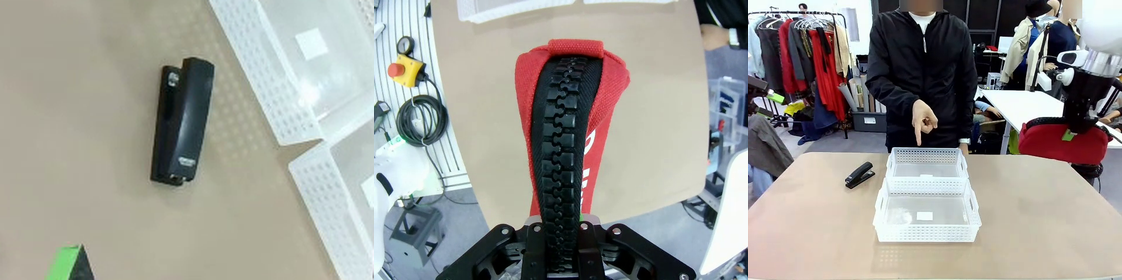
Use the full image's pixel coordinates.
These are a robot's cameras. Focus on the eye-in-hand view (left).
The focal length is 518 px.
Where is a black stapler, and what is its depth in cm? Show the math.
Pixel: (183, 119)
Opposite edges: (175, 184), (189, 58)
Span in pixels = sqrt((189 - 175)^2 + (184 - 58)^2) = 127 px
True span ≈ 11.6 cm
Distance from the camera = focal length * true span / span in pixels = 518 * 11.6 / 127 = 47.3 cm
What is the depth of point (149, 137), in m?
0.490
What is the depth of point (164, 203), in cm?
47.8
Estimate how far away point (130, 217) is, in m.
0.455
